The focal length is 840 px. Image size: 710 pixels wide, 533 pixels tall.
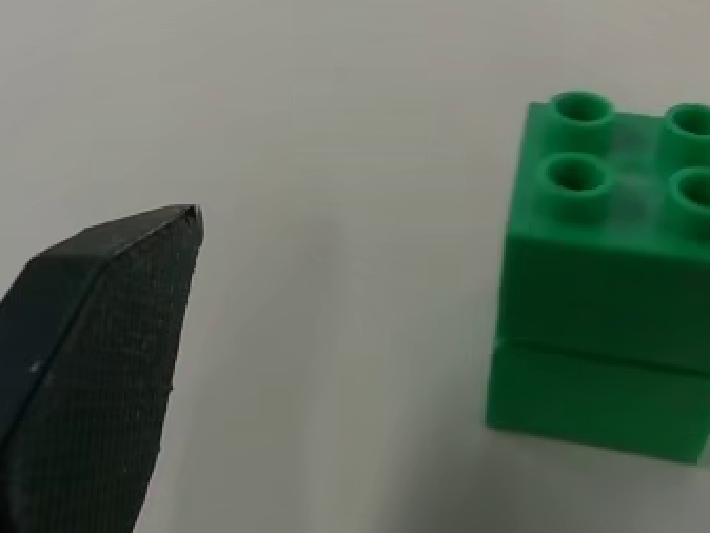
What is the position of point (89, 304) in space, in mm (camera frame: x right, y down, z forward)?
(-22, 3, 71)

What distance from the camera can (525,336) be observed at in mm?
105

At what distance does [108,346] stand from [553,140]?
6.2cm

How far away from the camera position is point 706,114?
0.106m

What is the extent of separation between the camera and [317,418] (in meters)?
0.120

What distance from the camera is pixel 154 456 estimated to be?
0.284 ft

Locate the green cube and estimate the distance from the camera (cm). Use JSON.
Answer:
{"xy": [630, 279], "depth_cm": 9.5}

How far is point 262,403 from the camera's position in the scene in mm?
121

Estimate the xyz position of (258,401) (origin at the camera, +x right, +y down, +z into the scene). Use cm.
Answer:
(-1.3, 1.9, 12.1)

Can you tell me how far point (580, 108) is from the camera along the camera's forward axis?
11.1 centimetres

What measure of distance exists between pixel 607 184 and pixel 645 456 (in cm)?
4.2

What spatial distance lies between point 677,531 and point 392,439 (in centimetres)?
3.9

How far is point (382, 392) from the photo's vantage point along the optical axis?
122 mm

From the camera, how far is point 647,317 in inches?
3.87

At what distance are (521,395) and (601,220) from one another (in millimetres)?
29
